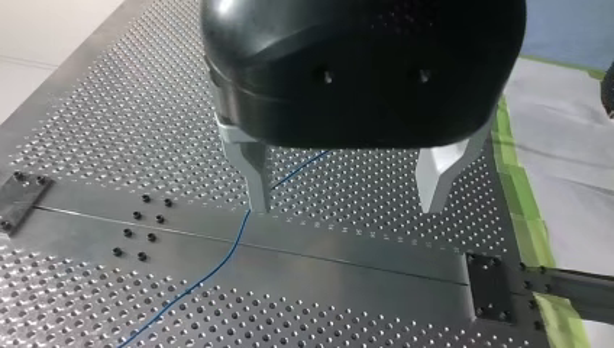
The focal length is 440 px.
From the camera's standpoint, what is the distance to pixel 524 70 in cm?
103.0

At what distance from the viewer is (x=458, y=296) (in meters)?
0.567

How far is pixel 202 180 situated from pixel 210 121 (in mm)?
140

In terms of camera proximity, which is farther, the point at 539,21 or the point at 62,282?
the point at 539,21

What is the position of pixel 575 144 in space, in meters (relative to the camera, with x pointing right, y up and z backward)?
(0.515, 0.085, -0.863)

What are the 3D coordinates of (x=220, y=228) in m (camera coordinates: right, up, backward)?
(-0.122, -0.054, -0.587)

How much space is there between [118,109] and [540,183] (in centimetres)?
71.7

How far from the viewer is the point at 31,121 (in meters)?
0.674

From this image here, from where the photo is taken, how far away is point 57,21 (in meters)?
1.684

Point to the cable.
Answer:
[235, 245]

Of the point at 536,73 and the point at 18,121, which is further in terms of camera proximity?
the point at 536,73

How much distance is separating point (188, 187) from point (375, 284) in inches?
11.54

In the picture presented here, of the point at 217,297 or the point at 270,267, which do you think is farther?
the point at 270,267

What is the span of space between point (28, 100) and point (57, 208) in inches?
9.74

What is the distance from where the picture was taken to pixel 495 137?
2.696 feet

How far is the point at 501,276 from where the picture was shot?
59.6 centimetres

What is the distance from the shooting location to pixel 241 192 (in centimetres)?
63.6

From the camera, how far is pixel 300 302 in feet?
1.741
